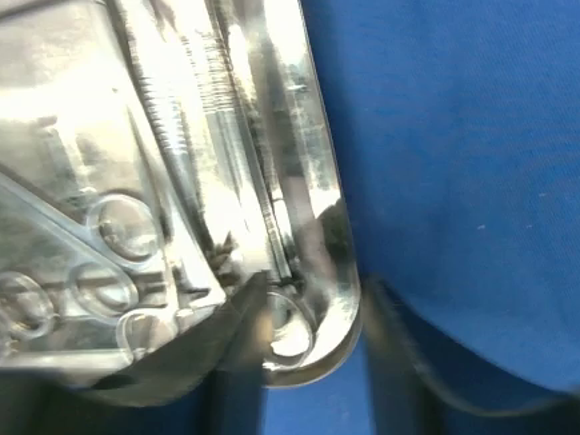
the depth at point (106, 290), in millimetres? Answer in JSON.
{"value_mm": 187}
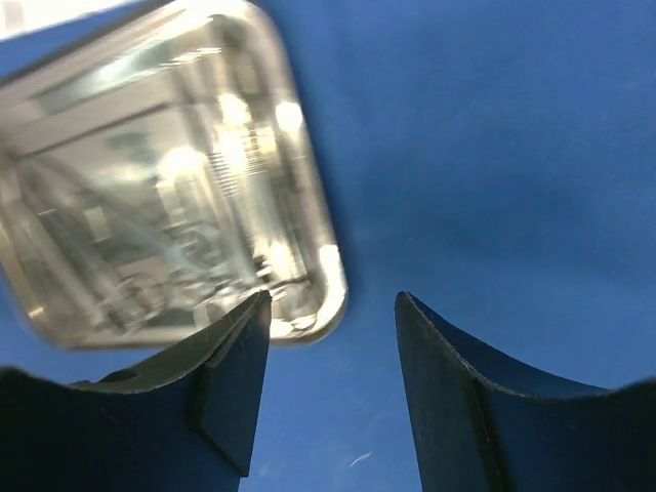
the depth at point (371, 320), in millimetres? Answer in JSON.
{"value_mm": 194}
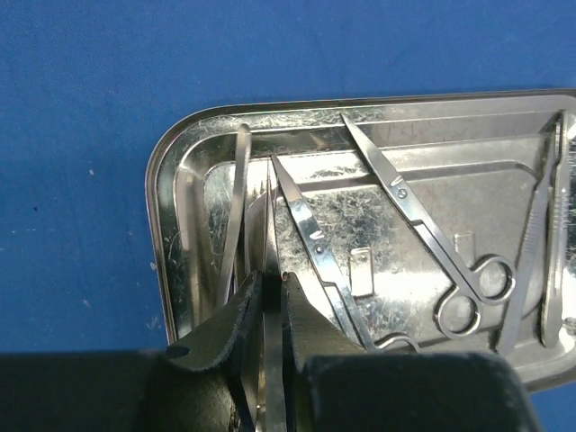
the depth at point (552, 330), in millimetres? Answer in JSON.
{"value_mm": 203}
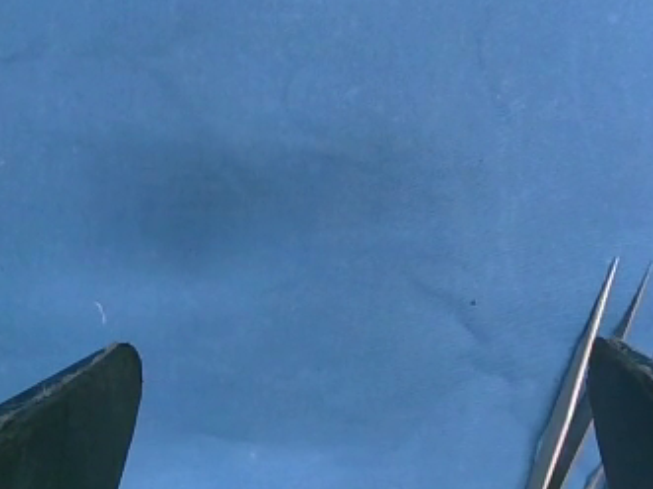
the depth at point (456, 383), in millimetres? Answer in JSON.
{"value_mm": 238}
